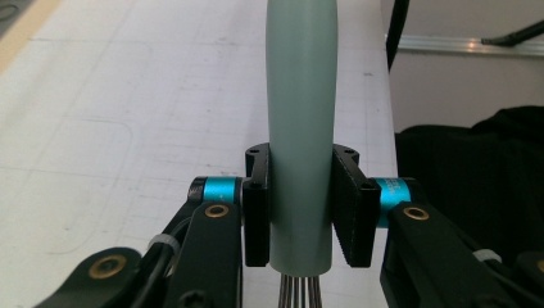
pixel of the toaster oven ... toaster oven not visible
pixel of the whisk ... column 299, row 128
